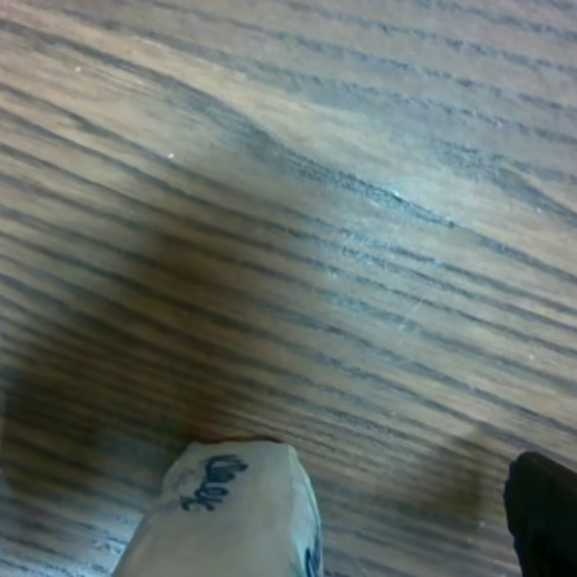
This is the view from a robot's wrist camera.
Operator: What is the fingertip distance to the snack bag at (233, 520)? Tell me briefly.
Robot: 0.016 metres away.
